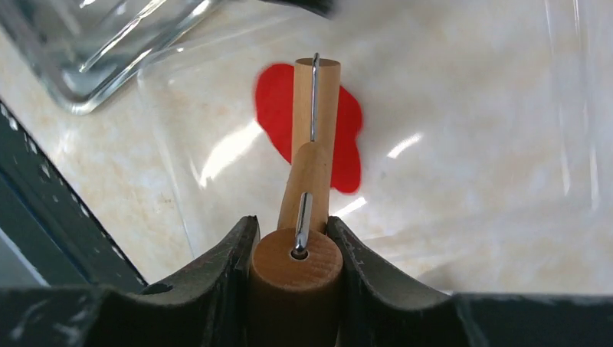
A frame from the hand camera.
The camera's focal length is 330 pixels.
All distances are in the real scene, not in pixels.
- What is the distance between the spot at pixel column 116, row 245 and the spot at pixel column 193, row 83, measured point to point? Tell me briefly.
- Best guess: 8.7 inches.
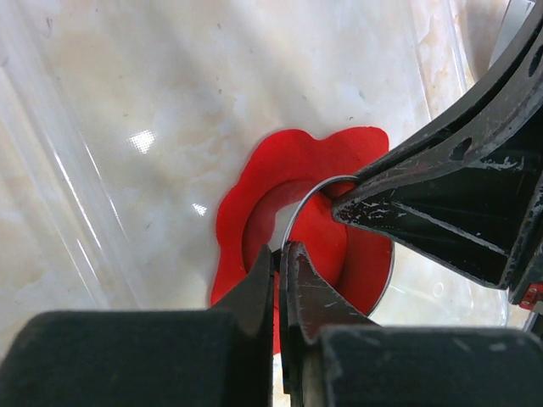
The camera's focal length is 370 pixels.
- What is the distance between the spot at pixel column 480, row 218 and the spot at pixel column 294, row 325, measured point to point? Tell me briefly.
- Best guess: 3.9 inches.
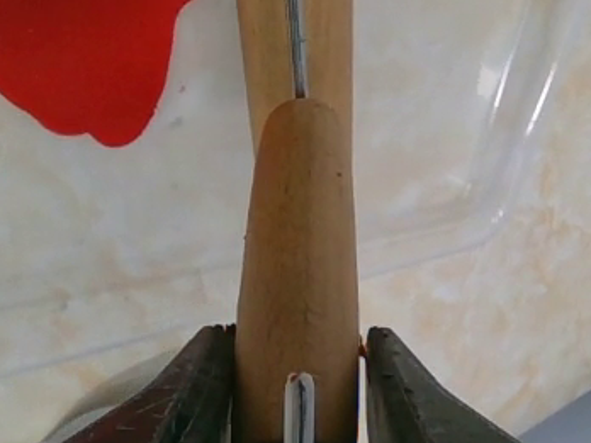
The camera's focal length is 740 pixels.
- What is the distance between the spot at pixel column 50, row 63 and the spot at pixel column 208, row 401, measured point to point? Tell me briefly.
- Best guess: 6.1 inches.
